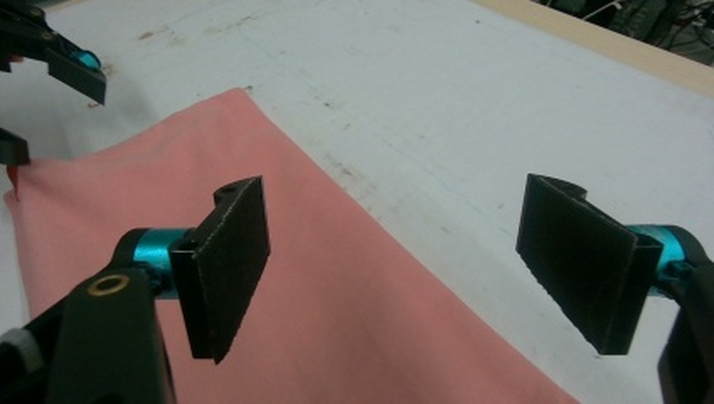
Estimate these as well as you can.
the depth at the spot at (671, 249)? 0.072 metres
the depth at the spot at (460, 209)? 0.225 metres
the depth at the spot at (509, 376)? 0.168 metres
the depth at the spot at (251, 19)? 0.390 metres
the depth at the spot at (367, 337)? 0.183 metres
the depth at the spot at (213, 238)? 0.074 metres
